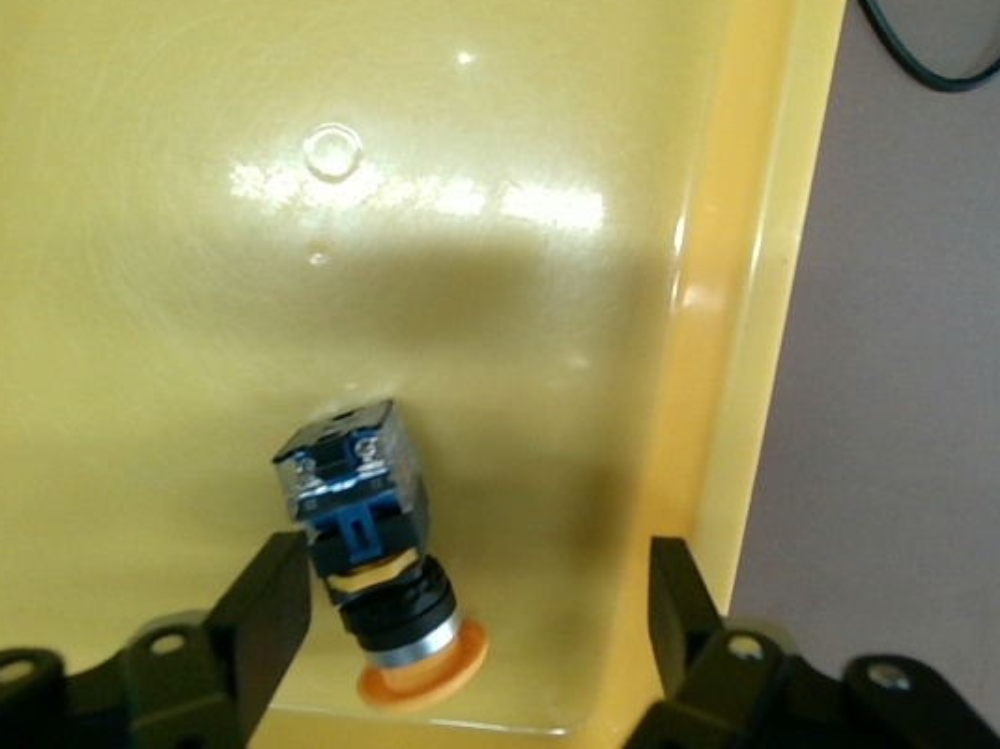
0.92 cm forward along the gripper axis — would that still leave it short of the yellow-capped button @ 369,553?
Yes.
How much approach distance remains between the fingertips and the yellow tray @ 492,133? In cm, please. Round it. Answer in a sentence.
Measured along the approach axis, the fingertips are short of the yellow tray @ 492,133 by 6 cm.
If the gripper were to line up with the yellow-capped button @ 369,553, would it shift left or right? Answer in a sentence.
The side of the gripper that the yellow-capped button @ 369,553 is on is the left.
